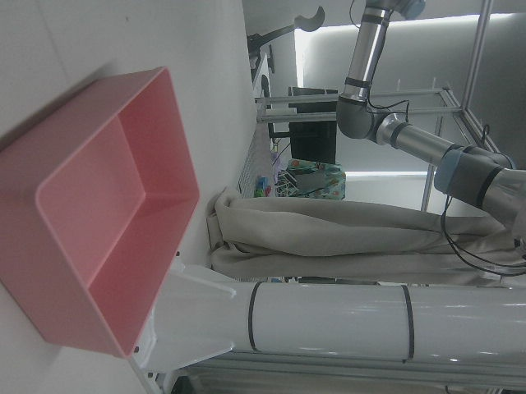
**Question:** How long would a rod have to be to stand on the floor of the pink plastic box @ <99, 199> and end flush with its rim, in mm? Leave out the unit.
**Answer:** 98

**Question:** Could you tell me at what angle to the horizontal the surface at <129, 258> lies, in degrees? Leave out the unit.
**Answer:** 88

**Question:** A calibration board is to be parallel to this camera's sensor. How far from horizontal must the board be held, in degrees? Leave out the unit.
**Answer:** 80

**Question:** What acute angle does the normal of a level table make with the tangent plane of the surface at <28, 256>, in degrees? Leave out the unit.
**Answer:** 4

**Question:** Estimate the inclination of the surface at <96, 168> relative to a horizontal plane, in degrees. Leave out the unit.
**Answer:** 1

